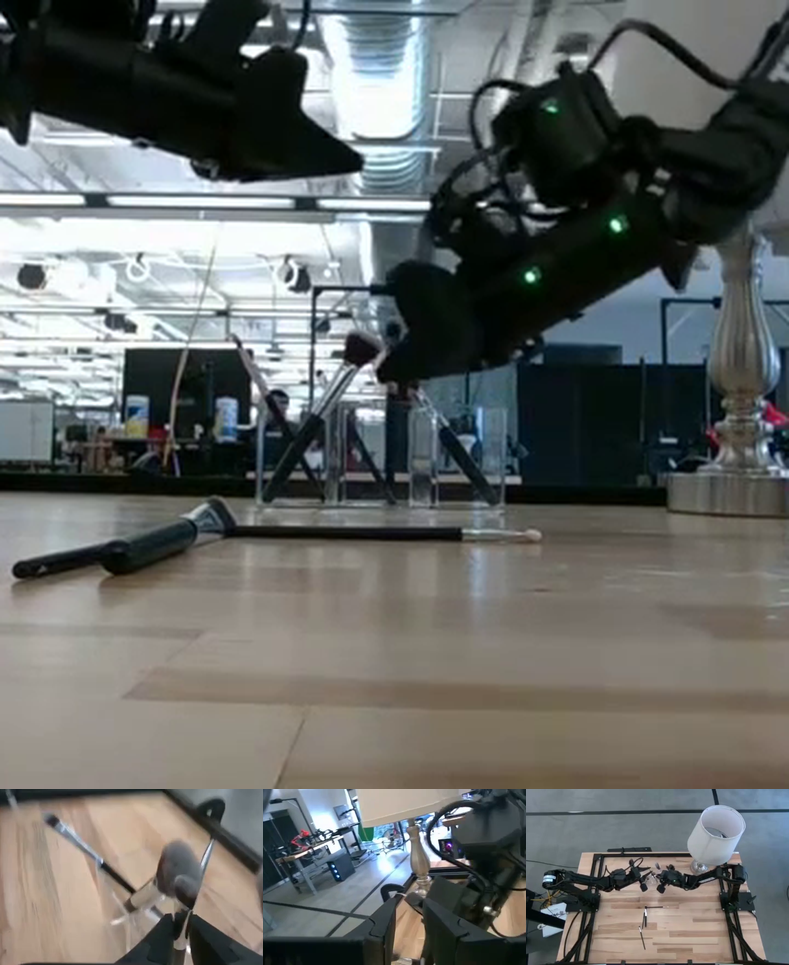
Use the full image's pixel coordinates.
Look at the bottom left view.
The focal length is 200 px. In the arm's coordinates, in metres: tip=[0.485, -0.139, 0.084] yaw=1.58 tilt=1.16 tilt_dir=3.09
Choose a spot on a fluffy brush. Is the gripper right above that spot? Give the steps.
Fluffy brush: pixel (176, 866)
Spot straight below the gripper: (181, 919)
Error right in the picture ≈ -0.007 m
Error up in the picture ≈ 0.013 m
Picture right, in the arm's axes = (cos(yaw), sin(yaw)) = (cos(1.58), sin(1.58)) = (-0.009, 1.000)
Picture up, in the arm's axes = (-sin(yaw), cos(yaw)) = (-1.000, -0.009)
Move = error right × picture right + error up × picture up = -0.007 × (-0.009, 1.000) + 0.013 × (-1.000, -0.009) = (-0.013, -0.007) m
Goal = tip + move = (0.485, -0.139) + (-0.013, -0.007) = (0.472, -0.146) m
Length of the move = √((-0.013)² + (-0.007)²) = 0.015 m
Lined up (within 0.02 m)? 0.015 < 0.02, so yes
